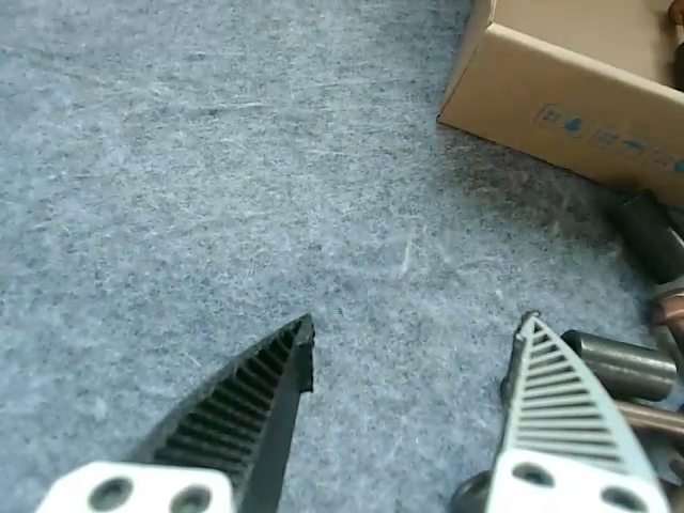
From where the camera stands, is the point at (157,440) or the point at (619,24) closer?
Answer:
The point at (157,440)
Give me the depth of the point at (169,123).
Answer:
Around 7.4 inches
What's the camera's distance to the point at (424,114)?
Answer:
Around 8.0 inches
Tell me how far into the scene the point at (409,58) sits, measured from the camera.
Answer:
Around 8.4 inches
